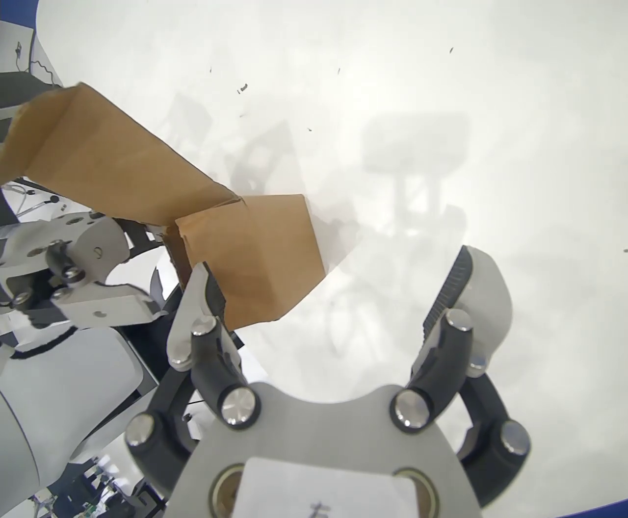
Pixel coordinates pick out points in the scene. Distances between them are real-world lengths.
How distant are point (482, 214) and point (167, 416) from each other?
0.643ft

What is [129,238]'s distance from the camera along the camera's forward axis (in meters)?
0.19

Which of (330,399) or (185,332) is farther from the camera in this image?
(330,399)

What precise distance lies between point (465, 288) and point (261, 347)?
251mm

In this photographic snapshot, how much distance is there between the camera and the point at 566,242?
14.6 cm

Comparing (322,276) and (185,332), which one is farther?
(322,276)

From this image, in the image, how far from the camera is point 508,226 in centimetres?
15.7

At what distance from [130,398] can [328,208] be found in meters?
0.55

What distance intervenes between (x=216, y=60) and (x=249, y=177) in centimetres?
11.2

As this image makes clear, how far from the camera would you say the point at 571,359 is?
158 millimetres

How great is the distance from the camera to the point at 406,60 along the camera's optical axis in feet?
0.51

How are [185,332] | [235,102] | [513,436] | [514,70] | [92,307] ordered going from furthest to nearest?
[235,102]
[514,70]
[92,307]
[185,332]
[513,436]

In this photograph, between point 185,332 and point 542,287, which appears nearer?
point 185,332

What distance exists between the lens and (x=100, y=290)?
4.44 inches

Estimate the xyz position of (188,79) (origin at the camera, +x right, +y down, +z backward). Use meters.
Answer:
(-0.139, -0.165, -0.222)

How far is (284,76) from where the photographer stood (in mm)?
188

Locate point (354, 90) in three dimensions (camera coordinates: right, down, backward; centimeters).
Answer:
(2.1, -11.4, -17.1)

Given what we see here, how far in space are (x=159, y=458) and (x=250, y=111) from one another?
0.23 meters

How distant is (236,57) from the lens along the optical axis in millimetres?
199

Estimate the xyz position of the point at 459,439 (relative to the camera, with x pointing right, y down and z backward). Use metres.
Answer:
(0.121, 0.179, -0.203)

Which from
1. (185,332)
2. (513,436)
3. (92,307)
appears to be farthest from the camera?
(92,307)

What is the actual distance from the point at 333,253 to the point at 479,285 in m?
0.14

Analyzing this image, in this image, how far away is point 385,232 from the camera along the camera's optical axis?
18.6 cm
